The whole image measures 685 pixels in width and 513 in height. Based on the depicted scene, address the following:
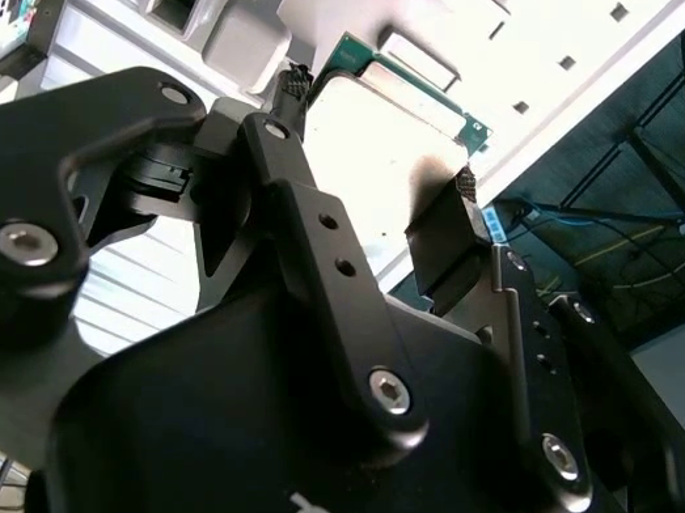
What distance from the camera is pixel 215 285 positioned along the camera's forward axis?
4.32 inches

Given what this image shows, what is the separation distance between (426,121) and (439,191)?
0.84 inches

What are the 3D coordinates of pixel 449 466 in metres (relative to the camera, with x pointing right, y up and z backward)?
(0.016, -0.031, -0.076)

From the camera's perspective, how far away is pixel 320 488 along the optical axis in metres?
0.06

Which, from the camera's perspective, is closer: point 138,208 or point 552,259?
point 138,208

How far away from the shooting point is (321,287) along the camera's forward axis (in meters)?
0.08

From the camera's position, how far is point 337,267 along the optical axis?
8.7 cm

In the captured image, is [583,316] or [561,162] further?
[561,162]

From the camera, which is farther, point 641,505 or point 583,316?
point 583,316

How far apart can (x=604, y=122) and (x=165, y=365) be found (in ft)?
4.53

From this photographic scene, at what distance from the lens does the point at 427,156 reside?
15.0cm

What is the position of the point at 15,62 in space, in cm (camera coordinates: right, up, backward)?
(-20.7, 12.3, -32.1)

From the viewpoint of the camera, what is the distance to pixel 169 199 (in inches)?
4.41

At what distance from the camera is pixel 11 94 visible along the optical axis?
315mm

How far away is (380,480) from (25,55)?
373 mm

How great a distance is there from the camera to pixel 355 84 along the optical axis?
13.6 centimetres

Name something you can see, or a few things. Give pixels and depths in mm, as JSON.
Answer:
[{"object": "cpu", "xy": [381, 122], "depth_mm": 142}]

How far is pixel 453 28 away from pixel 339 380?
321 mm
